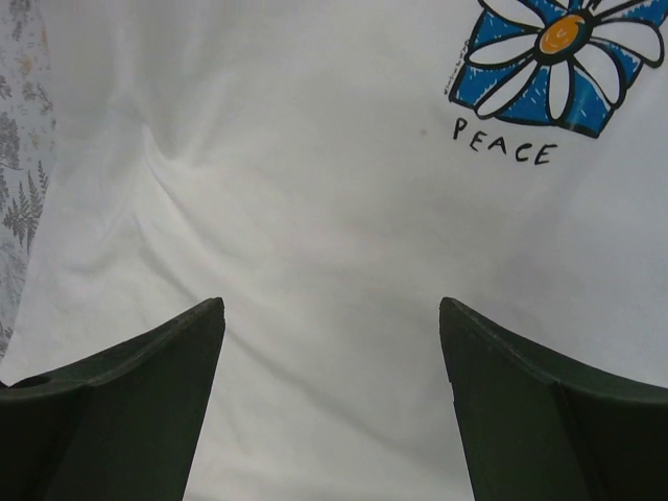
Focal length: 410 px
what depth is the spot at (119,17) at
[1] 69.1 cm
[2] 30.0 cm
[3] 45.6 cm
[2] 30.0 cm
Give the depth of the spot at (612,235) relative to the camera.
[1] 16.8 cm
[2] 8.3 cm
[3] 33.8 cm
[1] 16.8 cm
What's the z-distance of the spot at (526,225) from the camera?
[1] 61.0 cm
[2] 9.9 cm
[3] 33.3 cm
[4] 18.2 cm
[4] 18.2 cm
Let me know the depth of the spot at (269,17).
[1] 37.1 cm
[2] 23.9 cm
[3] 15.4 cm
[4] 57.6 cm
[2] 23.9 cm
